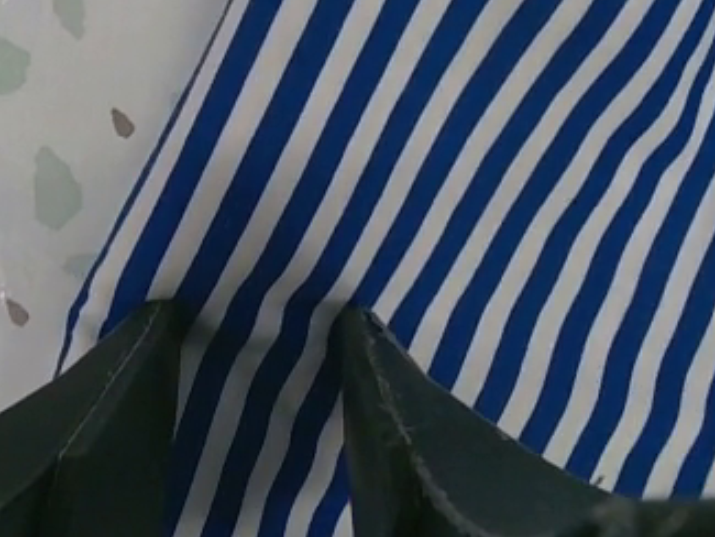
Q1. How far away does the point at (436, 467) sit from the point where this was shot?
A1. About 83mm

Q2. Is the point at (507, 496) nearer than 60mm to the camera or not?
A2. Nope

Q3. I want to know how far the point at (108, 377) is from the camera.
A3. About 106mm

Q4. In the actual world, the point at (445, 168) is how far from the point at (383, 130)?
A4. About 13mm

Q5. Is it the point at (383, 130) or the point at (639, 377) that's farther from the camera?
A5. The point at (639, 377)

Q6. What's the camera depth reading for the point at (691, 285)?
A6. About 161mm

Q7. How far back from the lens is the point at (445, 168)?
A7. About 145mm

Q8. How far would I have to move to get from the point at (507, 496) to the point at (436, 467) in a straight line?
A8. About 9mm

